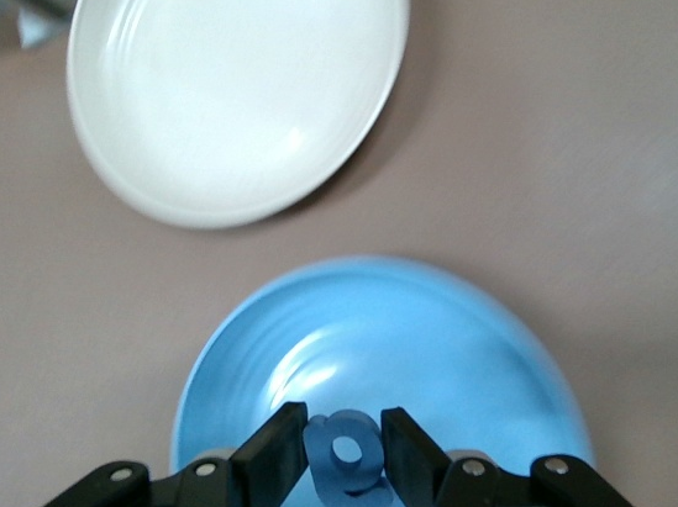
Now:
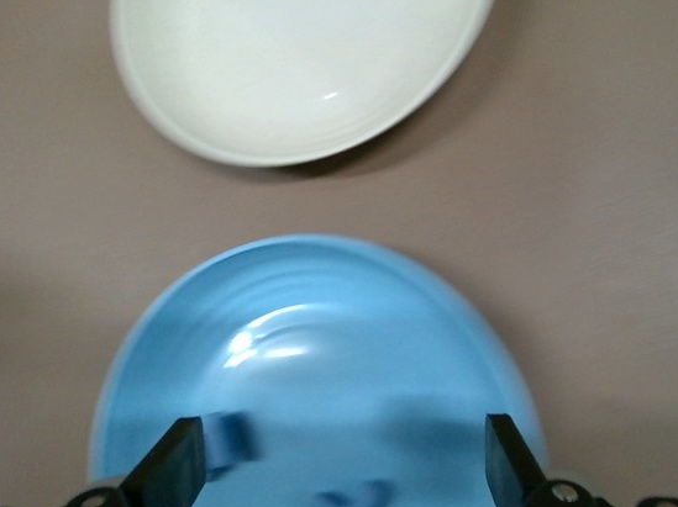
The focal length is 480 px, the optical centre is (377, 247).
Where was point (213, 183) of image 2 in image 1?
[210, 245]
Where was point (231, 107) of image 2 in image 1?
[206, 173]
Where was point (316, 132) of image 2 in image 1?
[288, 174]
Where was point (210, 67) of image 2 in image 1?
[176, 142]
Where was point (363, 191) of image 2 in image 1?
[346, 214]
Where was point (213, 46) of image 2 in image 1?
[172, 122]
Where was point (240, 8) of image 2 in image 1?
[186, 81]
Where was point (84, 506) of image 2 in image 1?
on the gripper
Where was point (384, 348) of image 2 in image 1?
[405, 347]
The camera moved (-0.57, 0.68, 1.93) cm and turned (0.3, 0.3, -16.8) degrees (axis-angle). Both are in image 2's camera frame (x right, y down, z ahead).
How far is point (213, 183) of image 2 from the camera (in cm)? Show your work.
In image 1: (210, 245)
Lens distortion: small
Corrected for the turn = (210, 245) rotated by (-0.3, -0.3, 16.8) degrees = (215, 199)
Parallax in y = 199 - 183 = 16 px
Pixels from centre = 199 - 247 = -48 px
Depth = (focal length * move down - pixels from centre * move ahead) / parallax = (480 * 0.68 - (-48) * 1.93) / 16 = (326.4 - (-92.64)) / 16 = 419.04 / 16 = 26.2 cm
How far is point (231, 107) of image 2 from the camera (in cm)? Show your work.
In image 1: (206, 173)
Lens distortion: small
Corrected for the turn = (206, 173) rotated by (-0.3, -0.3, 16.8) degrees = (232, 129)
Parallax in y = 129 - 107 = 22 px
Pixels from centre = 129 - 247 = -118 px
Depth = (focal length * move down - pixels from centre * move ahead) / parallax = (480 * 0.68 - (-118) * 1.93) / 22 = (326.4 - (-227.74)) / 22 = 554.14 / 22 = 25.2 cm
